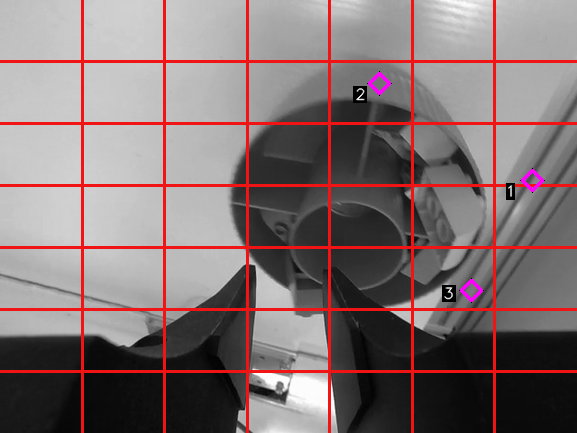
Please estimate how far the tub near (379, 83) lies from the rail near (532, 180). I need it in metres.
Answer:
0.187 metres
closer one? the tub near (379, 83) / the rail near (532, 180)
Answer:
the tub
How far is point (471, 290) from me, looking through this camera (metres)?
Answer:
0.361 metres
